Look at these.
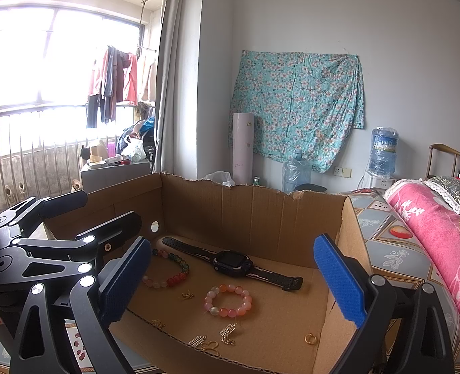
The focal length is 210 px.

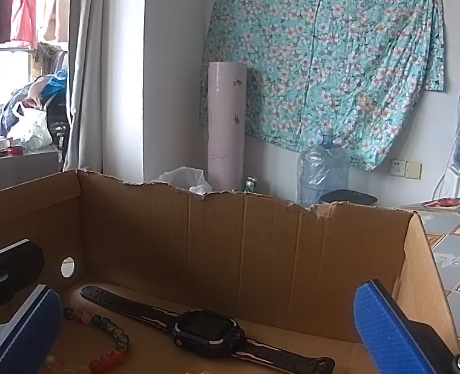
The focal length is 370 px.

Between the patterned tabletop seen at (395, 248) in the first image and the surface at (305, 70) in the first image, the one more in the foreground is the patterned tabletop seen at (395, 248) in the first image.
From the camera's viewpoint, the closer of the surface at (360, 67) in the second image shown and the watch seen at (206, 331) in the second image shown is the watch seen at (206, 331) in the second image shown.
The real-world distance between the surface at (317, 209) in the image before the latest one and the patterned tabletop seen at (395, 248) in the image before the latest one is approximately 21 centimetres.
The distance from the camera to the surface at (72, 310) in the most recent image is 34 centimetres.
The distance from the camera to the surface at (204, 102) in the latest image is 270 centimetres.
